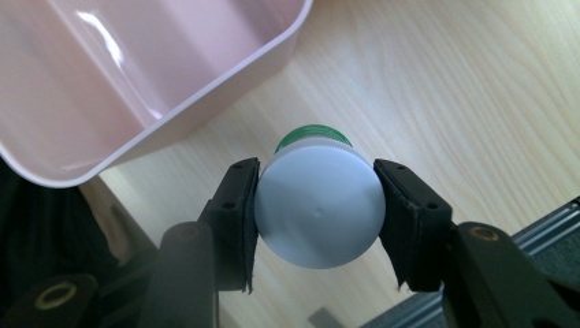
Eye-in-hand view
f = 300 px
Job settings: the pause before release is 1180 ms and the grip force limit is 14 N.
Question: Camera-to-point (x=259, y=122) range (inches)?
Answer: 10.1 in.

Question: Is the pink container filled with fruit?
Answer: No, it looks empty.

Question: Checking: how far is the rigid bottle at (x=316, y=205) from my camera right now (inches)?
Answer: 3.4 in, roughly.

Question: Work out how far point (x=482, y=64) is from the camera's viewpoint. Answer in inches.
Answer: Estimated at 9.8 in.

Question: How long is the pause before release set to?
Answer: The pause before release is set to 1180 ms.

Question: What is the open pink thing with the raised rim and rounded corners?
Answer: A plastic bin or tub.

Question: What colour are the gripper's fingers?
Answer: Black.

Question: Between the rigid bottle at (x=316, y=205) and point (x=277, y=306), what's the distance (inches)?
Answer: Around 9.5 in.

